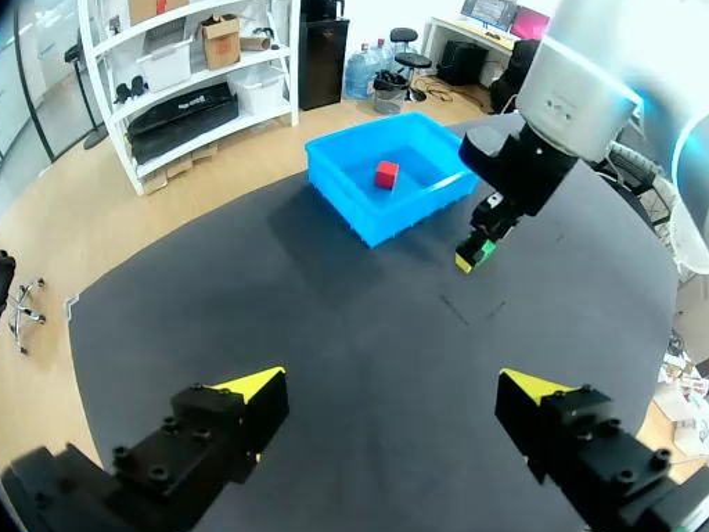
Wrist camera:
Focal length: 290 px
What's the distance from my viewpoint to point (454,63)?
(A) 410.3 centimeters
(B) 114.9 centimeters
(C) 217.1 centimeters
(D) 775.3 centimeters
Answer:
C
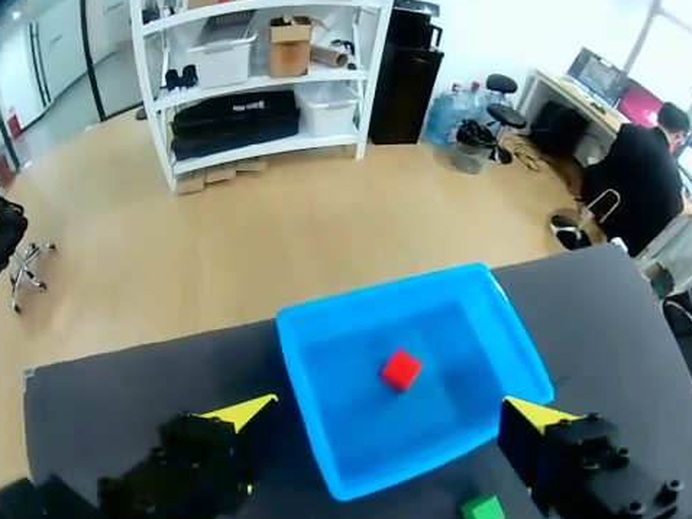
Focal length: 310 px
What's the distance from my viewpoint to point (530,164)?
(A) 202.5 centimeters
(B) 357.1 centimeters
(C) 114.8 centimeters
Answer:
A
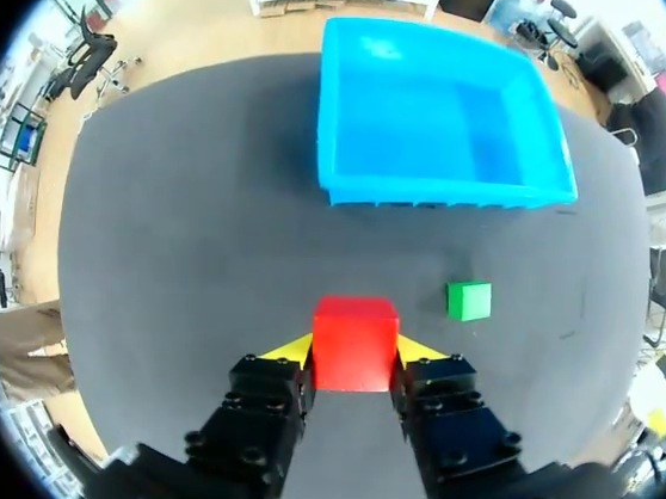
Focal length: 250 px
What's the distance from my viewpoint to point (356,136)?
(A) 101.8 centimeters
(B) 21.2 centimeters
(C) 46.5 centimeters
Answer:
B
